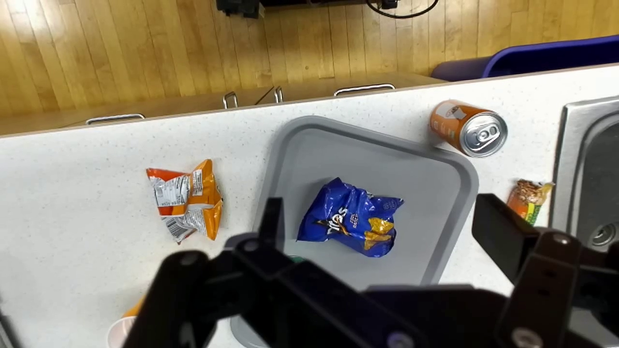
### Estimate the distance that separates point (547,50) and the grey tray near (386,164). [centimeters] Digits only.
79

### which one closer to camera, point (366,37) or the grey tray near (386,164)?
grey tray near (386,164)

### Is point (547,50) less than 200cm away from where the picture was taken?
yes

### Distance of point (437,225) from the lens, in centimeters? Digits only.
55

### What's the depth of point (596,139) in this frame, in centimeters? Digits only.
51

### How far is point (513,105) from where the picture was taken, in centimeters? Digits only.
49

